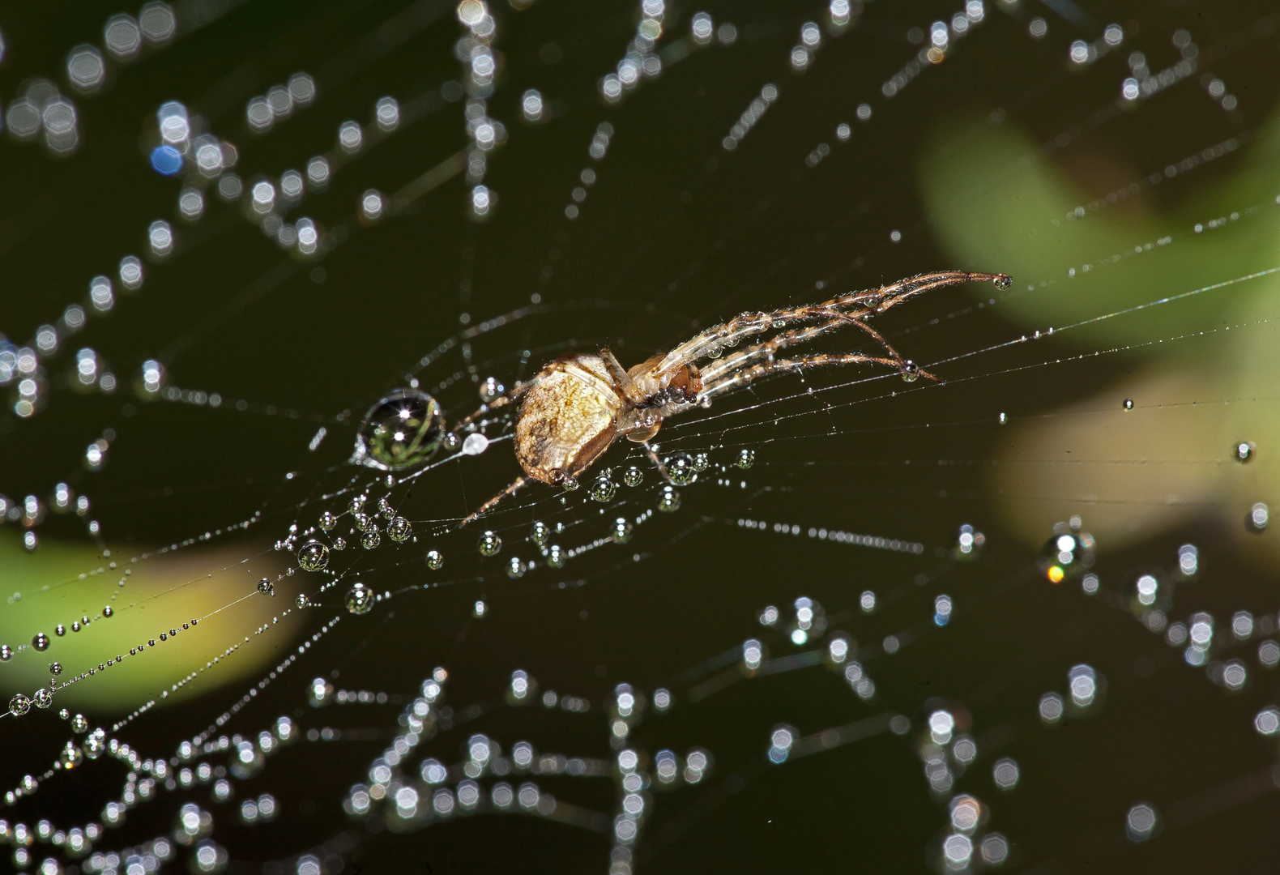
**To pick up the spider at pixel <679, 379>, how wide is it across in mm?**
Somewhere near 4 mm.

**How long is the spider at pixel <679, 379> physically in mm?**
around 19 mm

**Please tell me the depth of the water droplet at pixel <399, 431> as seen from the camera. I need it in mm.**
Somewhere near 27 mm.

